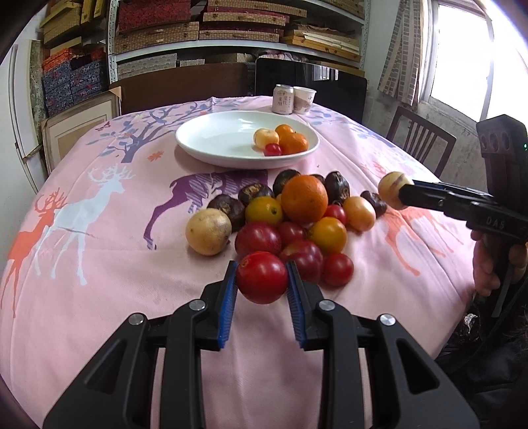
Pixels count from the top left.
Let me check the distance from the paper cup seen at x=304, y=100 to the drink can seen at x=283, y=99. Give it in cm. approx 6.9 cm
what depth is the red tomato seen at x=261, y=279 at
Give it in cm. The camera is 9.9 cm from the red tomato seen at x=261, y=279.
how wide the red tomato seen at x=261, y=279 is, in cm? About 2.8 cm, judging by the image.
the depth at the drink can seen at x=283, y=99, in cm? Roughly 52.6 cm from the viewpoint.
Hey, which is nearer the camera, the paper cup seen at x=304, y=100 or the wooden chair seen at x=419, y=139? Should be the paper cup.
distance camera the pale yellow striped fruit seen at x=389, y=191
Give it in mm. The camera is 150 mm from the pale yellow striped fruit seen at x=389, y=191.
